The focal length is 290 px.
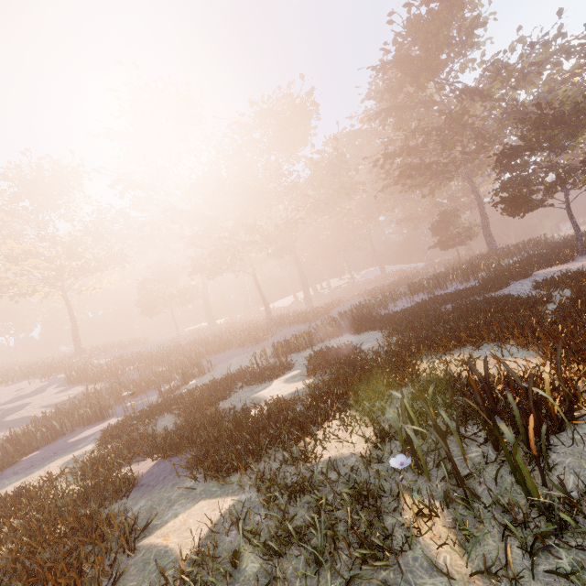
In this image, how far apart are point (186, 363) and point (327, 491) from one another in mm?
25987

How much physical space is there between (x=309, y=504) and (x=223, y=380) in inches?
462

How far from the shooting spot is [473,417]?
4.70 m

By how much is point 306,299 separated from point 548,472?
156 feet

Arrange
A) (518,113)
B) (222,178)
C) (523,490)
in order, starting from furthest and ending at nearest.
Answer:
1. (222,178)
2. (518,113)
3. (523,490)

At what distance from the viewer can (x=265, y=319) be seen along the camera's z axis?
43219 millimetres

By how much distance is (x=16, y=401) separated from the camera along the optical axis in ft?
84.7

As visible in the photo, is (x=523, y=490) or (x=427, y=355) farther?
(x=427, y=355)

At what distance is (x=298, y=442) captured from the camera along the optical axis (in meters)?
6.22

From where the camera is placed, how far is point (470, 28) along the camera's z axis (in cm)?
2861

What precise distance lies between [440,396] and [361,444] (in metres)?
2.15

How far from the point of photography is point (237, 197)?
3900cm

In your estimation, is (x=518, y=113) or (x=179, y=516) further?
(x=518, y=113)

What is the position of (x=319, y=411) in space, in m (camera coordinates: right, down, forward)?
(0.62, 2.82, 6.96)

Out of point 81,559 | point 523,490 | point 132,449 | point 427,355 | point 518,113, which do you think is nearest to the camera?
point 523,490

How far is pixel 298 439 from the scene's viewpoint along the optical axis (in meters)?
6.54

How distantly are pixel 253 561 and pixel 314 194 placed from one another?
53.8 metres

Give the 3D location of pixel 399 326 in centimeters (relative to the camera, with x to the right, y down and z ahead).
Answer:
(511, 160, 1405)

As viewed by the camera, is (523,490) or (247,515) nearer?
(523,490)

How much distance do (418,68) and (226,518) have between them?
126 ft

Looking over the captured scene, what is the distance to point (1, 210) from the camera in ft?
117

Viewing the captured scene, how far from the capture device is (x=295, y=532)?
3.99 m

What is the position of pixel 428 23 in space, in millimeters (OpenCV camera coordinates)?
(13233, -26243, 28516)
